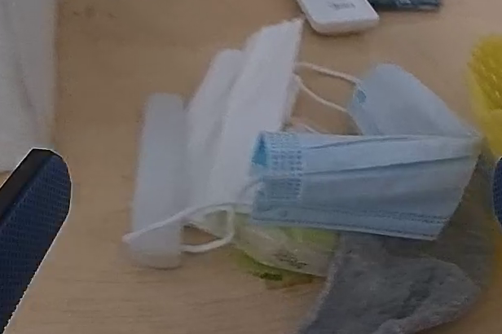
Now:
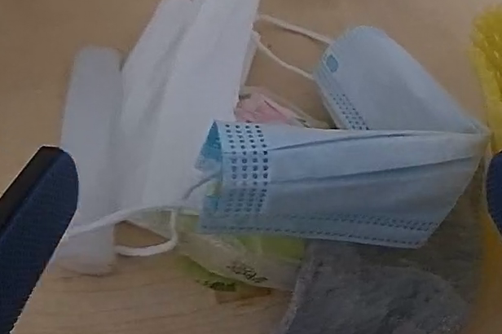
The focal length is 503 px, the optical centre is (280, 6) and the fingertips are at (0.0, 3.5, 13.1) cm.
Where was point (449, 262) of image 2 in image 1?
[464, 256]
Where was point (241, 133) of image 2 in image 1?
[281, 138]
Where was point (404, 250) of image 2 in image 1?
[421, 242]
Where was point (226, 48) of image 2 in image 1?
[271, 86]
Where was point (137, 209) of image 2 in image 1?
[197, 209]
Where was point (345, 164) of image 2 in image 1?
[363, 160]
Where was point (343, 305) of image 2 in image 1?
[369, 286]
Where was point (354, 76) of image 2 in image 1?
[379, 105]
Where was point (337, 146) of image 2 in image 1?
[355, 147]
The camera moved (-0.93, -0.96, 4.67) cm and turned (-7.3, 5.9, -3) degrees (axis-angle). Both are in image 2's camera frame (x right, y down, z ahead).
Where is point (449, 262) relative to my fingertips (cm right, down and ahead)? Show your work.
In image 1: (464, 256)
Lens distortion: large, but it mostly cancels out here
Without the rotation = (464, 256) rotated by (7.3, -5.9, 3) degrees = (389, 182)
Disparity in y = 182 - 262 = -80 px
Pixels from centre = 182 - 6 = 176 px
Depth = (focal length × move down - pixels from centre × move ahead) / disparity = (503 × (-0.96) - 176 × 4.67) / (-80) = (-482.88 - 821.92) / (-80) = -1304.8 / (-80) = 16.3 cm
Right of the camera ≈ 6.3 cm
Down from the camera ≈ 9.6 cm
Offset = (right, down, depth) - fingertips = (6.3, 9.6, 16.3) - (0.0, 3.5, 13.1) = (6.3, 6.1, 3.2) cm
Between the fingers? no
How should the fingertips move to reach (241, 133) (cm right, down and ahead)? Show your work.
In image 1: (281, 138)
Lens distortion: small
Without the rotation = (281, 138) rotated by (7.3, -5.9, 3) degrees = (224, 70)
Disparity in y = 70 - 133 = -63 px
Pixels from centre = 70 - 6 = 64 px
Depth = (focal length × move down - pixels from centre × move ahead) / disparity = (503 × (-0.96) - 64 × 4.67) / (-63) = (-482.88 - 298.88) / (-63) = -781.76 / (-63) = 12.4 cm
Right of the camera = (x - centre x) × depth / focal length = (241 - 280) × 12.4 / 503 = -1.0 cm
Down from the camera = (y - centre y) × depth / focal length = (133 - 6) × 12.4 / 503 = 3.1 cm
Offset = (right, down, depth) - fingertips = (-1.0, 3.1, 12.4) - (0.0, 3.5, 13.1) = (-1.0, -0.4, -0.7) cm
Between the fingers? yes
